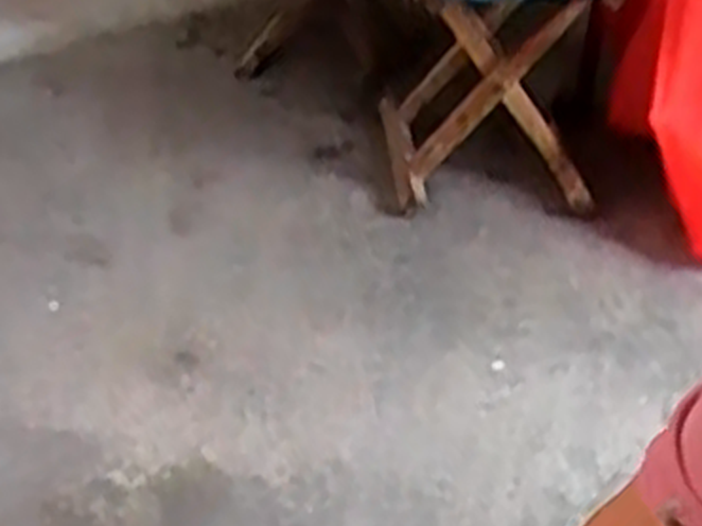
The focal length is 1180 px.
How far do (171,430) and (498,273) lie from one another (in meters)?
0.47

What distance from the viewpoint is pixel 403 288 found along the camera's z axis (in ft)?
4.54

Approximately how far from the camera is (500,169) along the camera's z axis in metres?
1.60

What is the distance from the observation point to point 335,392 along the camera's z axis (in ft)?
3.94

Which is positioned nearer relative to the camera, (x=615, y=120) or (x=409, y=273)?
(x=409, y=273)

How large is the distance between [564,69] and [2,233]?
82.2 centimetres

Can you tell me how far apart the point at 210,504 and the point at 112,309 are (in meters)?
0.32

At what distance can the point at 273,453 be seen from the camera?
1.12m

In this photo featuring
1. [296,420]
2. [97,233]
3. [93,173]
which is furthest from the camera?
[93,173]

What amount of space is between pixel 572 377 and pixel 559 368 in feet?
0.07

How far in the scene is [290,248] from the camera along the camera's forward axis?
1458mm

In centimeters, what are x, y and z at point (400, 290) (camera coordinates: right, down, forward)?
(5.7, 3.2, 138.2)

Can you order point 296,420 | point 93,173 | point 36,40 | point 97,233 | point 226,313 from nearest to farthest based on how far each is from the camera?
point 296,420, point 226,313, point 97,233, point 93,173, point 36,40

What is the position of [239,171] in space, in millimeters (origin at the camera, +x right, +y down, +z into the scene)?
(-148, -122, 1564)

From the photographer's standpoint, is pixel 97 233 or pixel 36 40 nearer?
pixel 97 233

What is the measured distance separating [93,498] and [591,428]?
0.49 metres

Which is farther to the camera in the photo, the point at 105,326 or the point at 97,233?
the point at 97,233

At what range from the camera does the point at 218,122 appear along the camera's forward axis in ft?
5.47

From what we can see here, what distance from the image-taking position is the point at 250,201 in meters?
1.52

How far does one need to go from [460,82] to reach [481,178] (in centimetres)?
13.5

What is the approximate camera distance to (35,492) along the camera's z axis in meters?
1.05

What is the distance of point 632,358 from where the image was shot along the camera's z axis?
1.28 m

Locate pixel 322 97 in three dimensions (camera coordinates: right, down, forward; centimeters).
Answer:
(-4.3, -24.8, 177.5)
